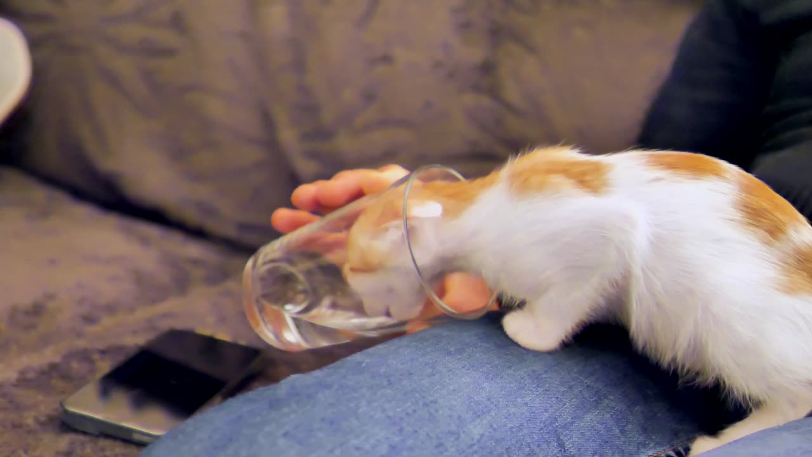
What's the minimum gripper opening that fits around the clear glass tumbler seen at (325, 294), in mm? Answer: Close to 71mm.
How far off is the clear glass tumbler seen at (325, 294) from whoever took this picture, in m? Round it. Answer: 0.46m or so.
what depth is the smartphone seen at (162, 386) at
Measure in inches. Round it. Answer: It's 19in away.
